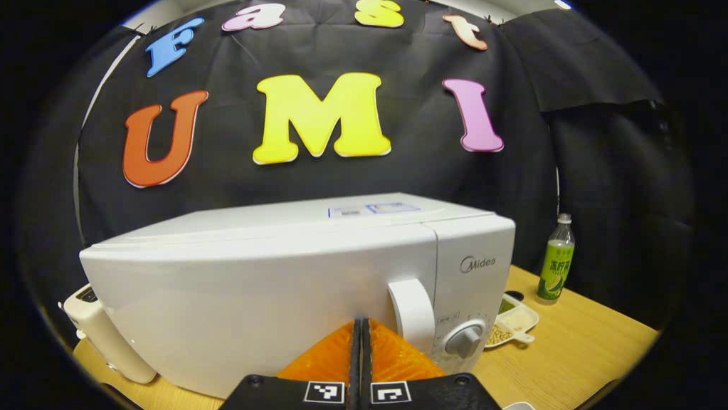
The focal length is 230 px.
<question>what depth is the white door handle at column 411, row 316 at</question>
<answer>The camera is 10.9 centimeters from the white door handle at column 411, row 316.</answer>
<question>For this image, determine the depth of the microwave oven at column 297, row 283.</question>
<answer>Roughly 11.5 centimeters from the viewpoint.</answer>
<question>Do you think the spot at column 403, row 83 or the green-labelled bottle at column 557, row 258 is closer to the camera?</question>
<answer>The green-labelled bottle at column 557, row 258 is closer to the camera.</answer>
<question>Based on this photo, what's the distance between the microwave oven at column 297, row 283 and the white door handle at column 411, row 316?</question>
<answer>It comes to 6.7 centimeters.</answer>
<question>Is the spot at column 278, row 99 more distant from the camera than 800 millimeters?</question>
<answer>Nope.</answer>
